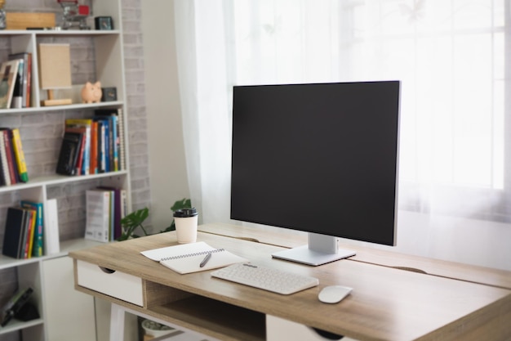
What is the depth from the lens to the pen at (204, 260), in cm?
215.2
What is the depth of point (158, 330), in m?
3.225
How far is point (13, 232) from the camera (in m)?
3.191
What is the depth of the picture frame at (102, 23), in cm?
338.9
